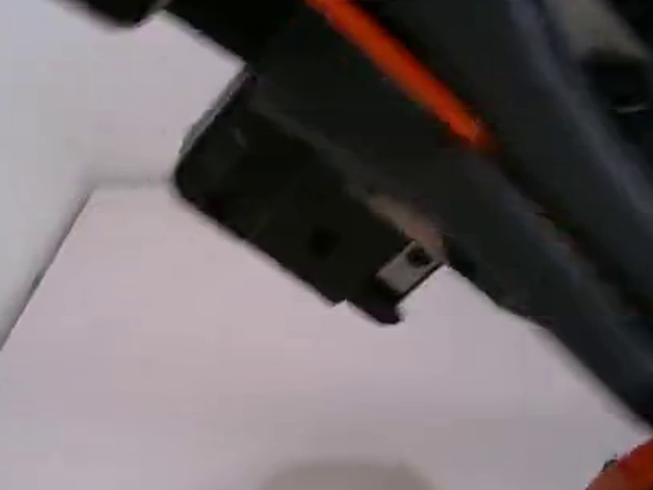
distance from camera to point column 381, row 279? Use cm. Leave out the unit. 15.1
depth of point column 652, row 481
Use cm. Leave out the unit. 8.2
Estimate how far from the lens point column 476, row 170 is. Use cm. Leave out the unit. 6.8
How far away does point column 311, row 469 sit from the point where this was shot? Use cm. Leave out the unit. 45.3
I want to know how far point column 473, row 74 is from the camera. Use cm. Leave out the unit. 6.8
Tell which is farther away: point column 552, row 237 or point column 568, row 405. point column 568, row 405
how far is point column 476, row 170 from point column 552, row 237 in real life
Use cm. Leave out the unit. 1.0
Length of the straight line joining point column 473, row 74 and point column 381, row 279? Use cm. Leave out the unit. 8.7
